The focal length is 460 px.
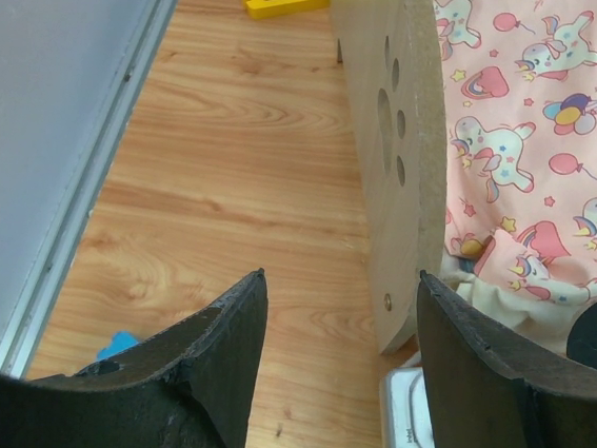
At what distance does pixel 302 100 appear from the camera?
48.6 centimetres

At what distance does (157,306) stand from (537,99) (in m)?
0.34

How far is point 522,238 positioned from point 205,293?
26.6cm

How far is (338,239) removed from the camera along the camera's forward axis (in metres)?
0.42

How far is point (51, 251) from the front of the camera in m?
0.48

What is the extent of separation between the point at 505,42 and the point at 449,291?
10.69 inches

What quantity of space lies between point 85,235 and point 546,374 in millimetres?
440

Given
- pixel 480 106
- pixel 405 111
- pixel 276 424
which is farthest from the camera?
pixel 276 424

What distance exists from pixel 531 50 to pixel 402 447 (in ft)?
0.90

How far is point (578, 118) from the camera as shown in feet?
0.89

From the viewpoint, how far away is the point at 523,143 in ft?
0.93

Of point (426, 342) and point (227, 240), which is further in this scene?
point (227, 240)

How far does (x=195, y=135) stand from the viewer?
477 mm

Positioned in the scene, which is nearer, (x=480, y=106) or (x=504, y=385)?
(x=504, y=385)

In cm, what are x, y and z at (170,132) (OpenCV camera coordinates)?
(-13.0, -9.3, 48.1)

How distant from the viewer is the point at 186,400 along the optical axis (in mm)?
73

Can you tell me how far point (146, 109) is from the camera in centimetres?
49.5

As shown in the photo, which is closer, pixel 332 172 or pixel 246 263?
pixel 246 263

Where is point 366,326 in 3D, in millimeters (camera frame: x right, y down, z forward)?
(59, 88, 388)

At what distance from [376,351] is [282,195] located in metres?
0.17

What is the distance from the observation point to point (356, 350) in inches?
14.98

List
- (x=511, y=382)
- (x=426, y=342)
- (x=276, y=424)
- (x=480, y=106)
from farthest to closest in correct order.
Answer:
(x=276, y=424) → (x=480, y=106) → (x=426, y=342) → (x=511, y=382)

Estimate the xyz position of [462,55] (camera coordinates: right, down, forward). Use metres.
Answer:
(0.124, -0.127, 0.332)
